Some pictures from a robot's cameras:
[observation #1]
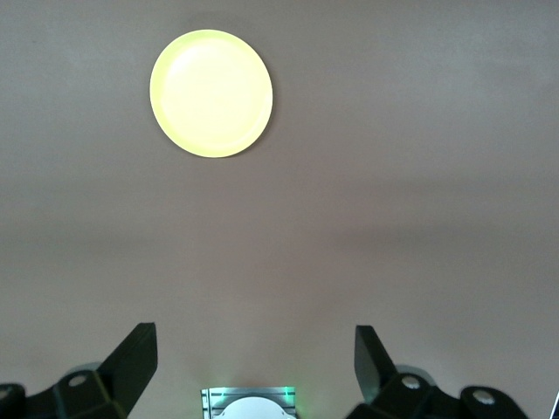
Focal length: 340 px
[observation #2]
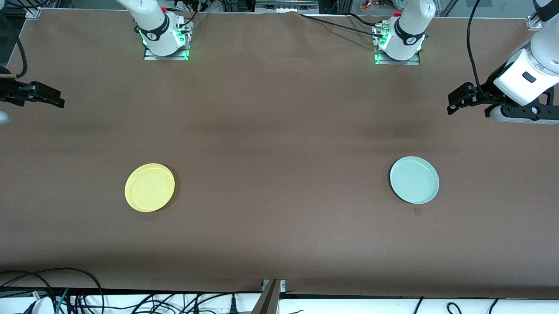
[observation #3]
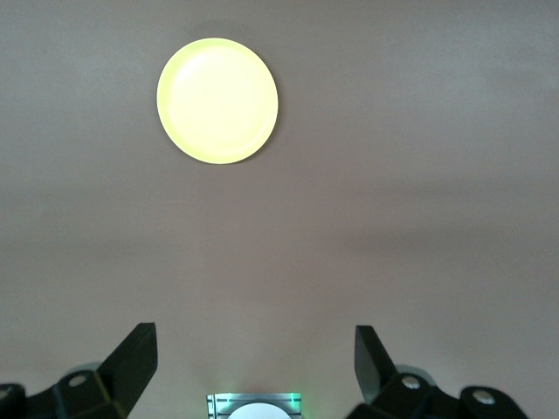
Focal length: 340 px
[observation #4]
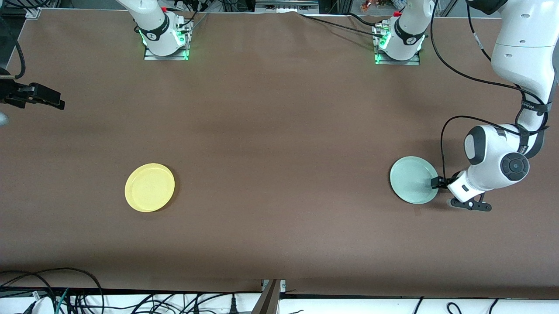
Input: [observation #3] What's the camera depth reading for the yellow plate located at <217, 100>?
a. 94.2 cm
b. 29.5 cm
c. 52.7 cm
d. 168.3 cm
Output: c
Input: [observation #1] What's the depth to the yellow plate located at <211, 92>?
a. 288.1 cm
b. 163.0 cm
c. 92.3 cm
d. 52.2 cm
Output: d
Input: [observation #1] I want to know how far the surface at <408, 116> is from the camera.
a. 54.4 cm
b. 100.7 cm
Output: a
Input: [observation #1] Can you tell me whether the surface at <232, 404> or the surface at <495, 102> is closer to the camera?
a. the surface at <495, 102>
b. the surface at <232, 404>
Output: a
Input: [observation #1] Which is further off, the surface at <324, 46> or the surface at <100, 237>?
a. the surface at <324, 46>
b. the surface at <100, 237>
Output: b
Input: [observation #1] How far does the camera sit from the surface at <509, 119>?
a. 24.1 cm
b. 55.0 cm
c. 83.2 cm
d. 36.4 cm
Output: b
